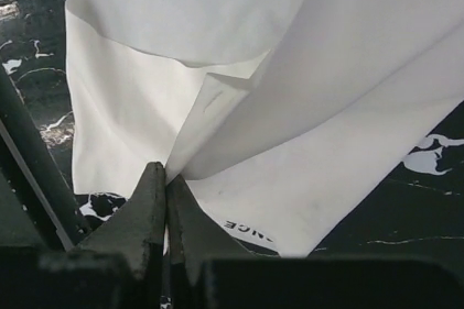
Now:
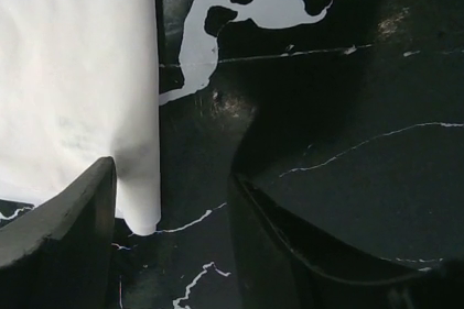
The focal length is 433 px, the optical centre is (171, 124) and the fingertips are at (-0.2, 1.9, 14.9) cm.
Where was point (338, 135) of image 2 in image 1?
[415, 230]
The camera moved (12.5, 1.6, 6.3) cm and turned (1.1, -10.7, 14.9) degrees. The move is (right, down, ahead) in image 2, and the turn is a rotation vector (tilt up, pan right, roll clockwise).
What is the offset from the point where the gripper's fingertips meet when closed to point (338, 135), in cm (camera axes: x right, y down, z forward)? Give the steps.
Match in image 1: (415, 230)
Lens distortion: small
Without the rotation = (415, 230) rotated by (-1.1, 10.7, -14.9) degrees = (561, 167)
Parallax in x = 561 − 338 = 223 px
Pixels from centre = 561 − 171 = 390 px
Depth = (focal length × move right − pixels from centre × move ahead) / parallax = (433 × 12.5 − 390 × 6.3) / 223 = (5412.5 − 2457) / 223 = 2955.5 / 223 = 13.3 cm
Right of the camera = (x − centre x) × depth / focal length = (338 − 171) × 13.3 / 433 = 5.1 cm
Down from the camera = (y − centre y) × depth / focal length = (135 − 124) × 13.3 / 433 = 0.3 cm
From the fingertips = (right, down, depth) − fingertips = (5.1, 0.3, 13.3) − (-0.2, 1.9, 14.9) = (5.3, -1.6, -1.6) cm
Between the fingers? no
